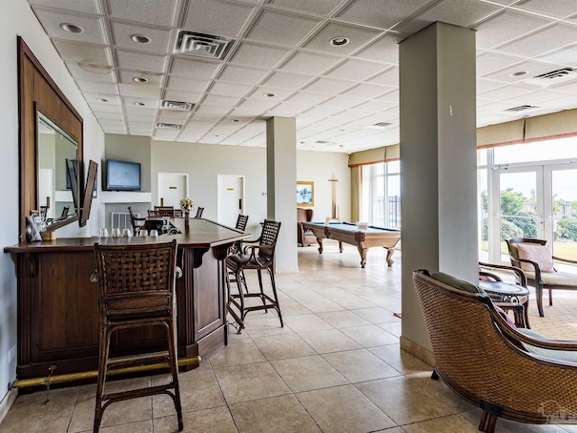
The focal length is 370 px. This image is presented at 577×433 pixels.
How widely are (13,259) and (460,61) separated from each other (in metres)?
3.72

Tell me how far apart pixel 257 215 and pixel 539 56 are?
8079mm

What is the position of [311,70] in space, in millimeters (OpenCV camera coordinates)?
(263, -1682, 4283)

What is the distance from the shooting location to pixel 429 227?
3.12 meters

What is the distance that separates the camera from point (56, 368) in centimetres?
267

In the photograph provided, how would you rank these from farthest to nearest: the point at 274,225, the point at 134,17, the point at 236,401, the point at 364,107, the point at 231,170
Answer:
1. the point at 231,170
2. the point at 364,107
3. the point at 274,225
4. the point at 134,17
5. the point at 236,401

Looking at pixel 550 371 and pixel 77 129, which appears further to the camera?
pixel 77 129

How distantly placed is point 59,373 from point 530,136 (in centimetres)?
768

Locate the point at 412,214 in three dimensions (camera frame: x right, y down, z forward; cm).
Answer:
(110, -2, 332)

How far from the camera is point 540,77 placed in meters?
4.55

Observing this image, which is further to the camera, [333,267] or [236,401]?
[333,267]

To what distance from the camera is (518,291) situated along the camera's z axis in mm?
3481

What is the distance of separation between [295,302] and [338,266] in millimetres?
3053

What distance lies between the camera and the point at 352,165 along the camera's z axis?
11959mm

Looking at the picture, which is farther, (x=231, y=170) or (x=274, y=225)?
(x=231, y=170)

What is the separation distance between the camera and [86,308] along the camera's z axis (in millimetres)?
2770

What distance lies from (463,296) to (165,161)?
9145 millimetres

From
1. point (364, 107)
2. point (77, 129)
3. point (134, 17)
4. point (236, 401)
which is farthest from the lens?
point (364, 107)

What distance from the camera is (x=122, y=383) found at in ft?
9.01

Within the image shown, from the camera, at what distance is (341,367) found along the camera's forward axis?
303 cm

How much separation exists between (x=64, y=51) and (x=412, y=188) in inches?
145

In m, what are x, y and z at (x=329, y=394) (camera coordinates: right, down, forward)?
(0.29, 1.24, 2.60)

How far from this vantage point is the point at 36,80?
3090mm
